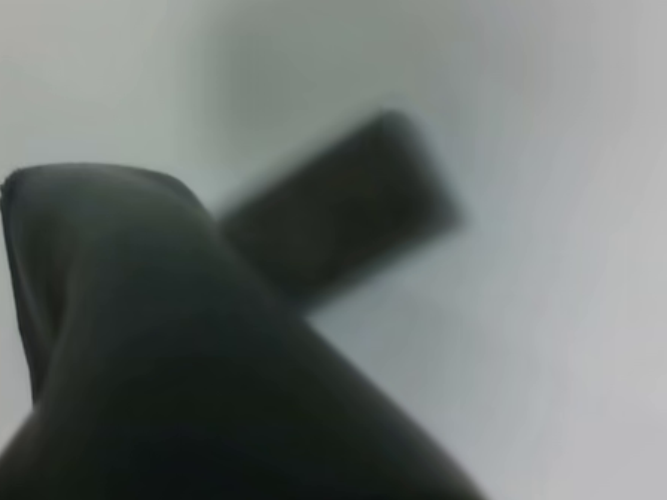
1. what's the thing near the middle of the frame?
A dark, roughly rectangular object, too blurry to identify.
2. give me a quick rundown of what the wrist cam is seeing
The view is very blurry, with a big dark shape coming in from the lower left. Behind it is a dark, roughly rectangular object against a pale grey-white background.
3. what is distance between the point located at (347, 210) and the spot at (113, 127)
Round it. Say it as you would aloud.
Thirteen centimetres
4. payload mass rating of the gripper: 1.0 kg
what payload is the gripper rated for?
1.0 kg
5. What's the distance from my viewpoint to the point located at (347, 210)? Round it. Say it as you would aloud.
Thirty-eight centimetres
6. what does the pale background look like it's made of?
Can't tell, it's just a smooth, pale, out-of-focus surface.
